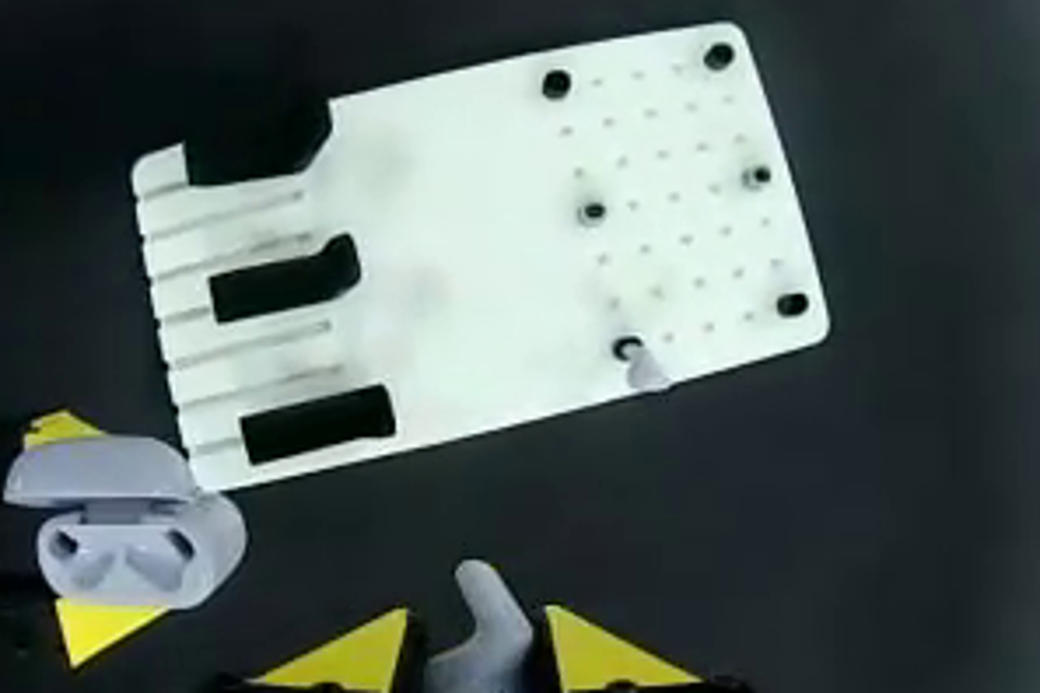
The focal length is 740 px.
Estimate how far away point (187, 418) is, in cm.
30.8
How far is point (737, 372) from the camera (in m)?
0.324
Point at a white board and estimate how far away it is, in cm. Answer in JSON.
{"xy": [495, 302], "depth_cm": 31.5}
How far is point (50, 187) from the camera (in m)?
0.313
